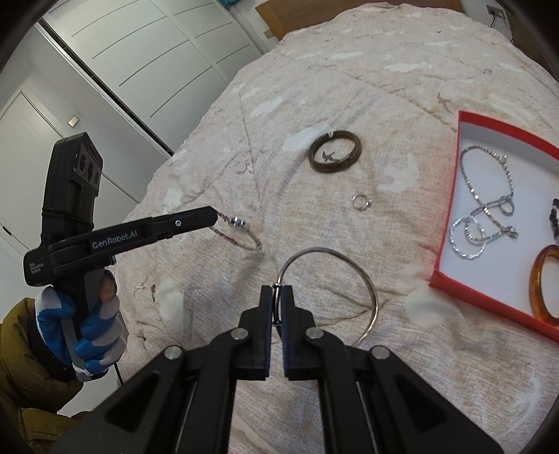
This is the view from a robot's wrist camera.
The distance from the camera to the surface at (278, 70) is 665 millimeters.
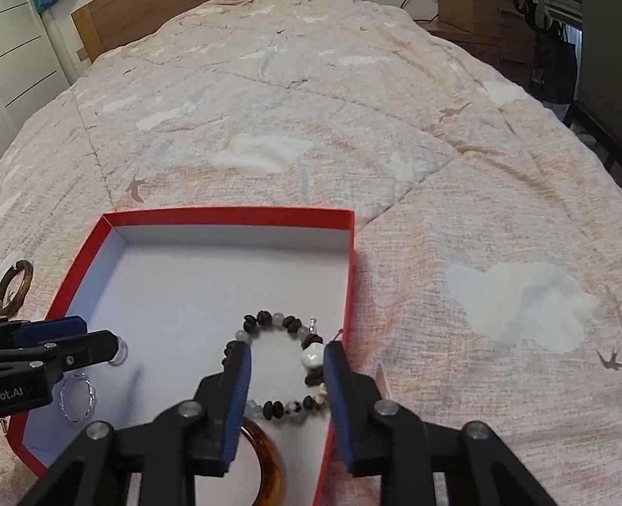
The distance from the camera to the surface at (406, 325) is 161 millimeters.
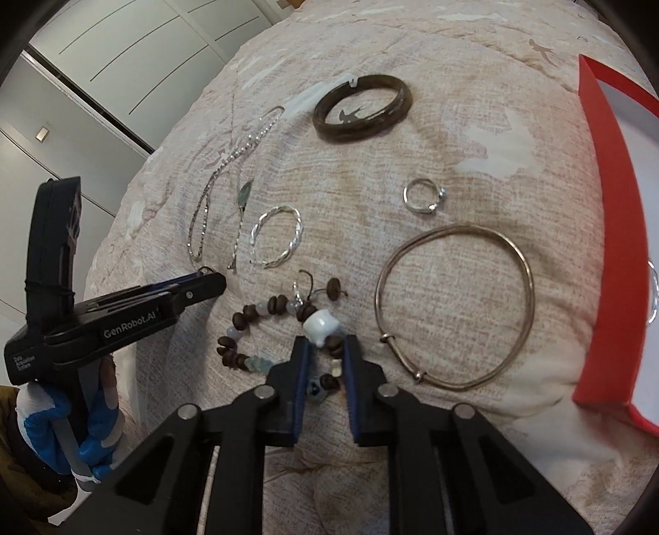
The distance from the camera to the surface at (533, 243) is 74 millimeters.
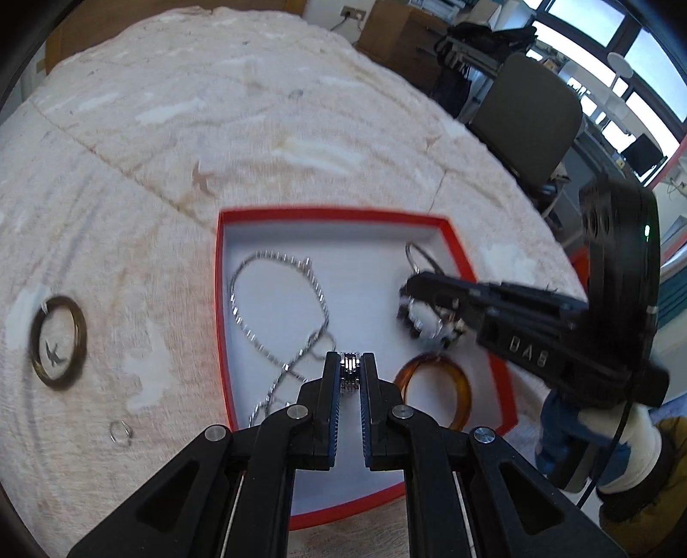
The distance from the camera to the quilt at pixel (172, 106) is 260 millimeters.
